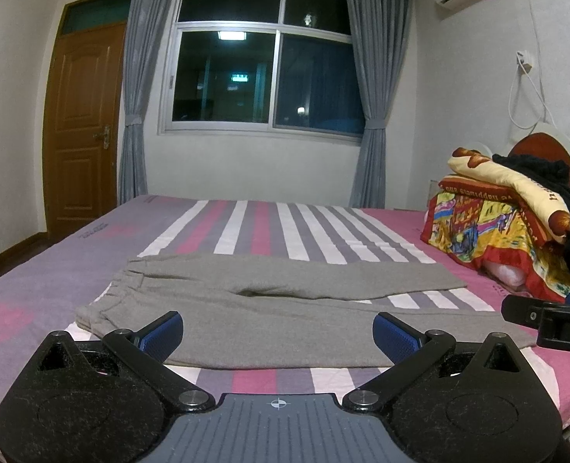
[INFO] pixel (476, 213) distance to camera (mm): 836
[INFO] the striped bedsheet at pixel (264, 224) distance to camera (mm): 1057
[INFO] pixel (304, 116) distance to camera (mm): 2164
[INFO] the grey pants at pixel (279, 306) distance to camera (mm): 512
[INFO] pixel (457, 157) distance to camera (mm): 978
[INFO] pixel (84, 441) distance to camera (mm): 35
